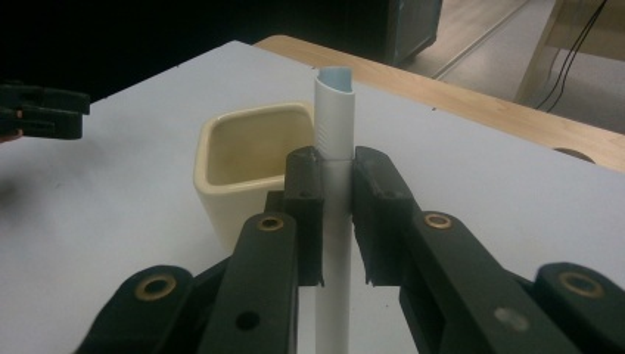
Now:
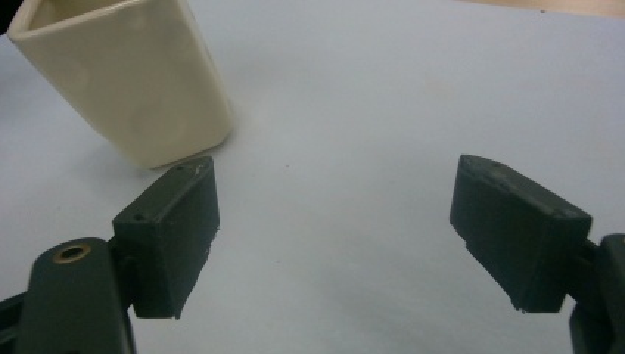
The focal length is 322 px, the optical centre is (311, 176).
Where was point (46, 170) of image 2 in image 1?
[155, 254]
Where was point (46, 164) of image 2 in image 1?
[155, 247]
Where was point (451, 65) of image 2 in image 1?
[543, 225]
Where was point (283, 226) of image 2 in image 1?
out of view
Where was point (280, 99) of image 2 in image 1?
hidden
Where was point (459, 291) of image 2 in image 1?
out of view
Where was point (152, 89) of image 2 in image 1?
hidden
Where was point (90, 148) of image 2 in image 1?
[196, 238]
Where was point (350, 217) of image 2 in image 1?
out of view
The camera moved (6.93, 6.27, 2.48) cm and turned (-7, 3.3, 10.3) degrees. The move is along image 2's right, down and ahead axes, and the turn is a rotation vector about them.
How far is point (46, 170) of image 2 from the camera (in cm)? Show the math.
Match in image 1: (155, 254)
Lens distortion: small
Corrected for the turn = (155, 254) rotated by (7, -3.3, -10.3) degrees = (149, 243)
Parallax in x = 149 - 46 = 103 px
Pixels from centre = 149 - 311 = -162 px
Depth = (focal length · move right - pixels from centre · move ahead) / parallax = (322 · 6.93 - (-162) · 2.48) / 103 = (2231.46 - (-401.76)) / 103 = 2633.22 / 103 = 25.6 cm
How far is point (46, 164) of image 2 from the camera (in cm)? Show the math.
Match in image 1: (155, 247)
Lens distortion: small
Corrected for the turn = (155, 247) rotated by (7, -3.3, -10.3) degrees = (148, 237)
Parallax in x = 148 - 46 = 102 px
Pixels from centre = 148 - 311 = -163 px
Depth = (focal length · move right - pixels from centre · move ahead) / parallax = (322 · 6.93 - (-163) · 2.48) / 102 = (2231.46 - (-404.24)) / 102 = 2635.7 / 102 = 25.8 cm
